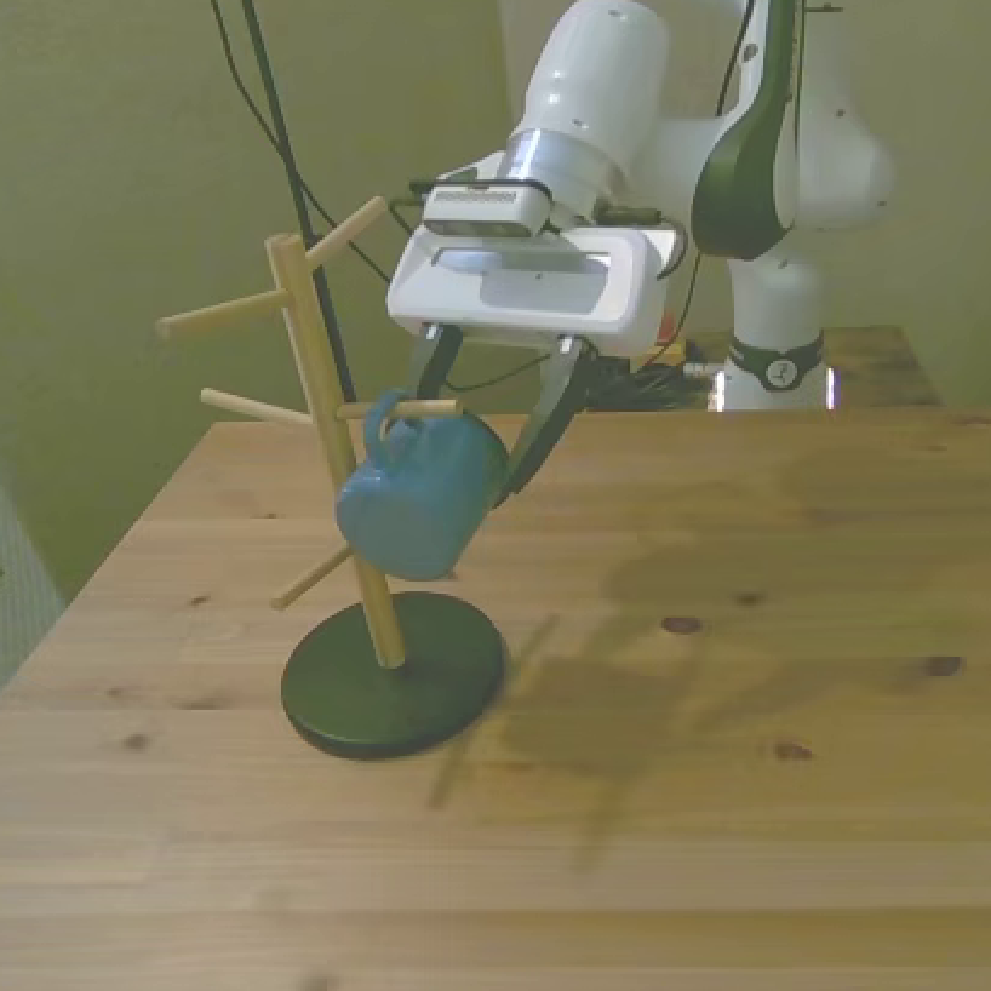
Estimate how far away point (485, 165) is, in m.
0.624
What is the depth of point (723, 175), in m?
0.660
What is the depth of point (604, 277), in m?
0.577
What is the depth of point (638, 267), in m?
0.569
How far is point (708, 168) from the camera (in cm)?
66.4
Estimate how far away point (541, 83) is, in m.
0.622
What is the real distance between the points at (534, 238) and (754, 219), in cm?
16.4
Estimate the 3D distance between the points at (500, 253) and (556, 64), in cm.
12.7
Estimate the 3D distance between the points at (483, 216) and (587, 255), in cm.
8.7
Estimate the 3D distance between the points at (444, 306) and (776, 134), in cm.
26.8
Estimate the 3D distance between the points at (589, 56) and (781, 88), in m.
0.156
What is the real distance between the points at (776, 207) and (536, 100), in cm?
18.3
